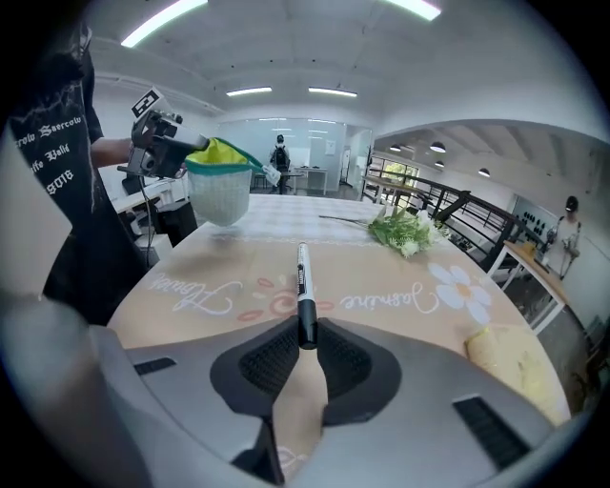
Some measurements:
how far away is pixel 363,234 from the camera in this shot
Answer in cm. Roughly 36.4 cm
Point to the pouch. 220,191
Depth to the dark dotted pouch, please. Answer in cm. I don't see a dark dotted pouch.
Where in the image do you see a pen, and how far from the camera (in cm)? 302,275, 14.6 cm
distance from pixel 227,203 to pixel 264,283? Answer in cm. Roughly 15.2 cm
